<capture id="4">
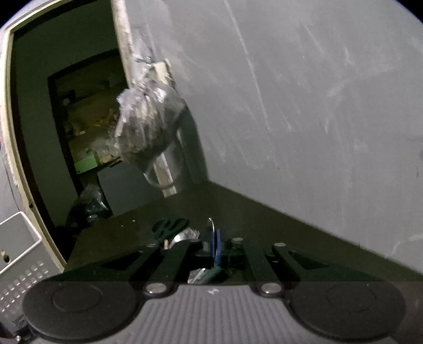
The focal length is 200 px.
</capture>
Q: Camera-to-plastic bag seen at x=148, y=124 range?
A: I'd estimate 52.9 centimeters.
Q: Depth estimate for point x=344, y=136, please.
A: Around 18.0 centimeters.
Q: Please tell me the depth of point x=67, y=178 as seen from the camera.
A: It's roughly 161.9 centimeters from the lens.
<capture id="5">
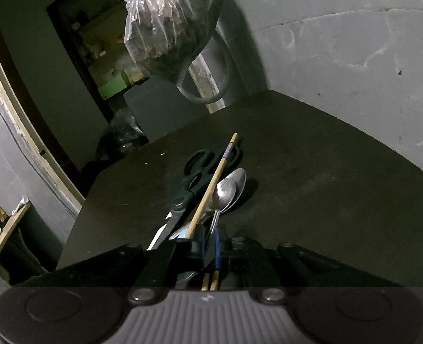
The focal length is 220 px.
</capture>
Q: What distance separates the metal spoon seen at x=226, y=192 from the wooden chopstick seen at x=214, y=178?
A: Estimated: 3.5 centimeters.
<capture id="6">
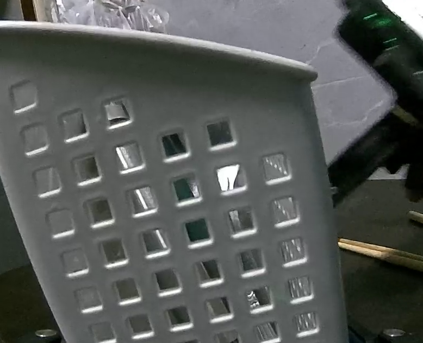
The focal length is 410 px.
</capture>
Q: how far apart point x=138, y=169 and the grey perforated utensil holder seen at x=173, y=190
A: approx 0.9 centimeters
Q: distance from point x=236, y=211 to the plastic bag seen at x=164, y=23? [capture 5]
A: The distance is about 38.0 centimeters.
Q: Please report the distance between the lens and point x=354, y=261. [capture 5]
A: I'd say 12.3 centimeters.
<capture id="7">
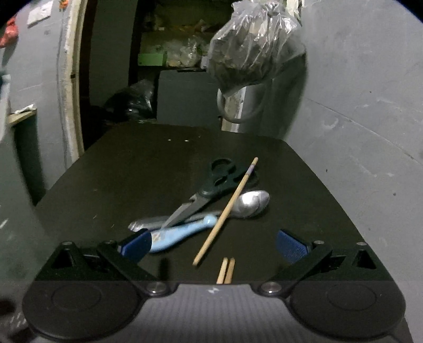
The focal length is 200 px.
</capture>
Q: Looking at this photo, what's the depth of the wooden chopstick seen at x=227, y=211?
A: Roughly 23.7 centimeters.
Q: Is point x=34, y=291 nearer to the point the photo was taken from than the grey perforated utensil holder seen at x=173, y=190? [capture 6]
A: no
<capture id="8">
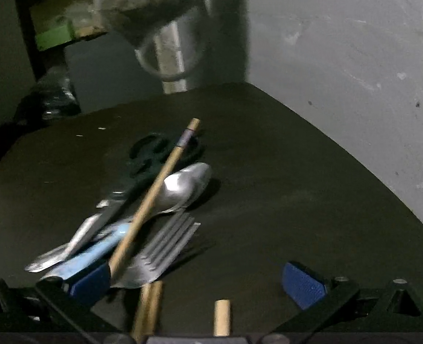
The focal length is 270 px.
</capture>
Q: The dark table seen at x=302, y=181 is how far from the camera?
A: Looks like 24.1 centimeters.
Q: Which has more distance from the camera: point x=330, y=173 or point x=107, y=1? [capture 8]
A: It's point x=107, y=1.
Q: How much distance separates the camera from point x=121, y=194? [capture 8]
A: I'd estimate 23.8 centimeters.
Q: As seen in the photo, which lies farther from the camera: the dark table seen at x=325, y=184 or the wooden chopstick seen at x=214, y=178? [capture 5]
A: Probably the wooden chopstick.
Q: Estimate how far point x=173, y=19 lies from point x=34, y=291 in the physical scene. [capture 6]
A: The distance is about 56.2 centimeters.
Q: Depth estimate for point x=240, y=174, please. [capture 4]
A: It's about 46.2 centimeters away.
